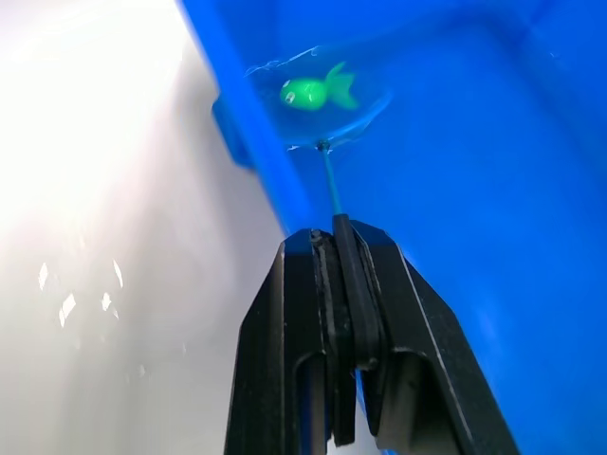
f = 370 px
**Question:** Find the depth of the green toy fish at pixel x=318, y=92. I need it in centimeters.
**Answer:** Estimated at 18.4 centimeters.

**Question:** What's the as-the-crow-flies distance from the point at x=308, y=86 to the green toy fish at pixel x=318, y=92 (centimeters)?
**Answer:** Roughly 0.5 centimeters.

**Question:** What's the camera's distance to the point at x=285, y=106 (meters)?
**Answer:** 0.192 meters.

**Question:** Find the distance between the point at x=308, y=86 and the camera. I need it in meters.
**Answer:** About 0.184 meters from the camera.

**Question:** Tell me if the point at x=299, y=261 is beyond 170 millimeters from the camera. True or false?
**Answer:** False.

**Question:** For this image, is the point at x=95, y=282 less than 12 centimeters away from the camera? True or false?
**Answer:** False.

